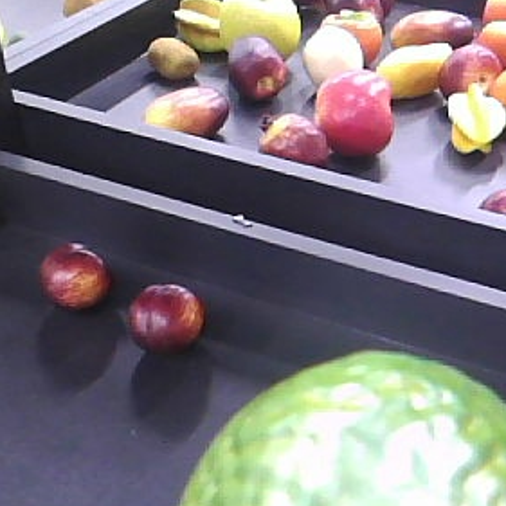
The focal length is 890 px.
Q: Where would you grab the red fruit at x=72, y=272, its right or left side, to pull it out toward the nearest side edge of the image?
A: left
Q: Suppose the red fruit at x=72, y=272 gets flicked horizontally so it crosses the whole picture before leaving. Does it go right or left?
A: right
